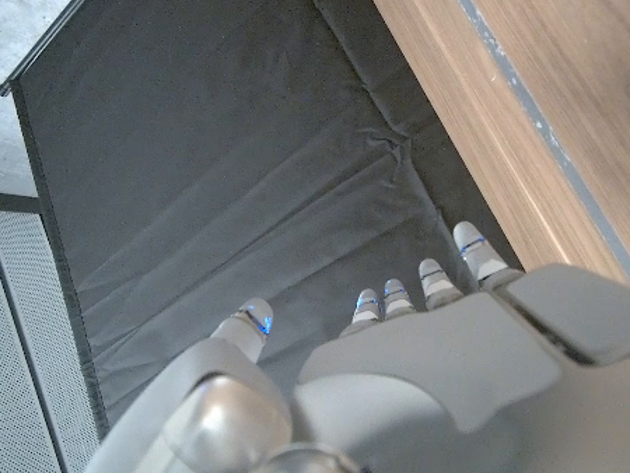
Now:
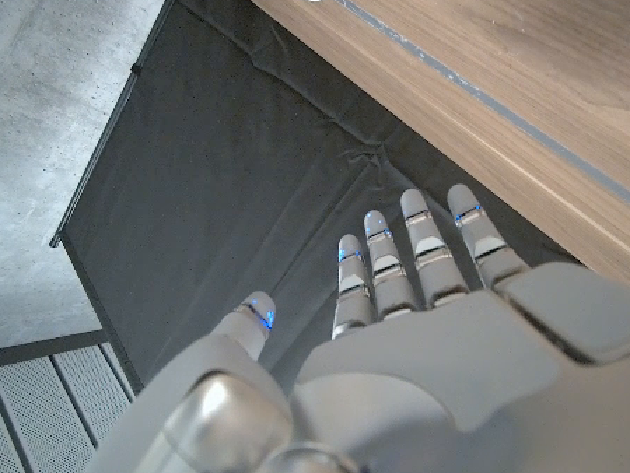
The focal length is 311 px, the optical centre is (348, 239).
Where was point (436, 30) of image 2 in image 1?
[556, 67]
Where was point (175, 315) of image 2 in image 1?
[129, 231]
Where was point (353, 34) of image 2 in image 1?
[430, 4]
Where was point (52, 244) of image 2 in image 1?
[0, 91]
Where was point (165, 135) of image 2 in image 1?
[164, 17]
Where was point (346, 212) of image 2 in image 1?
[347, 197]
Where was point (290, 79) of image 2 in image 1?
[330, 14]
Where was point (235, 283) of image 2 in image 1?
[204, 224]
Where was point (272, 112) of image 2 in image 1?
[297, 46]
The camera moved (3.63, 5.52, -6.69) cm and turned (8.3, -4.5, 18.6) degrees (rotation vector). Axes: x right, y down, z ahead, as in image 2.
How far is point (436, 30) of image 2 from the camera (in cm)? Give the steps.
Match in image 1: (556, 67)
Lens distortion: small, but non-square pixels can throw off triangulation
Depth by eye ≈ 26.7 cm
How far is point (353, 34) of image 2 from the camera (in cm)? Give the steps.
Match in image 1: (430, 4)
Lens distortion: small, but non-square pixels can throw off triangulation
Depth by eye ≈ 41.4 cm
